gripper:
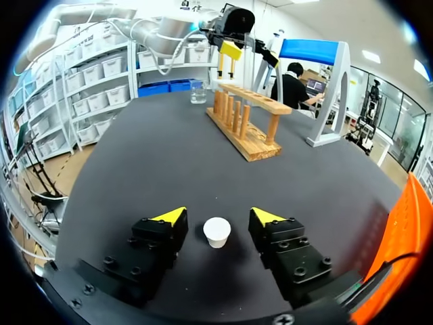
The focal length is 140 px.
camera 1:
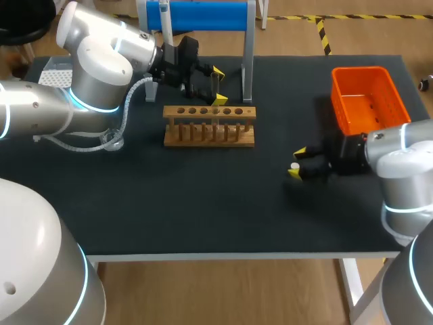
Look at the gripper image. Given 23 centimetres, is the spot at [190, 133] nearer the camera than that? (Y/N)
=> N
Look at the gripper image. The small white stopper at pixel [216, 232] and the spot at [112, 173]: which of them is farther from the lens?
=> the spot at [112, 173]
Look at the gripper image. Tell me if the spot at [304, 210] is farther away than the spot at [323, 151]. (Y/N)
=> N
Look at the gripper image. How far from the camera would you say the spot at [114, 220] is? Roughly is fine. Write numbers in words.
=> twelve centimetres
